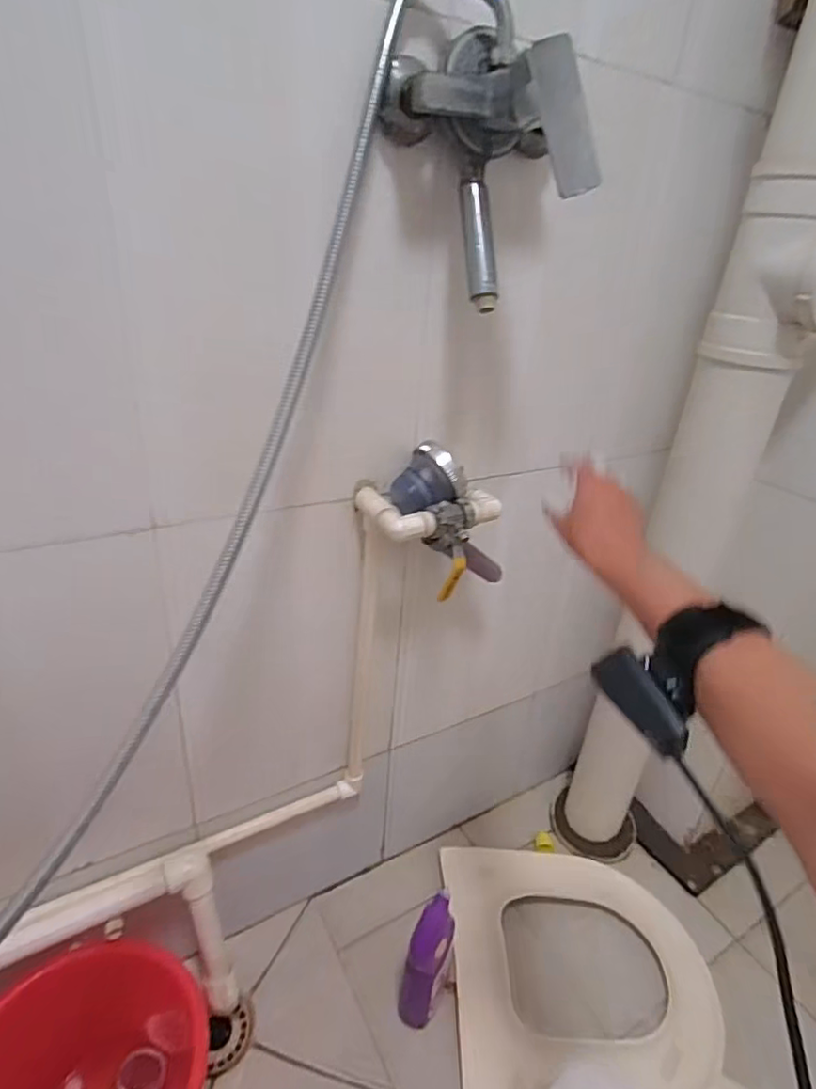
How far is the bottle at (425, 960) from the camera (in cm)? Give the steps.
Edges: (445, 893), (412, 1029)
True span ≈ 19.7 cm
Span in pixels = sqrt((445 - 412)^2 + (1029 - 893)^2) = 140 px
Focal length ≈ 580 px
Depth = focal length * true span / span in pixels = 580 * 19.7 / 140 = 81.6 cm
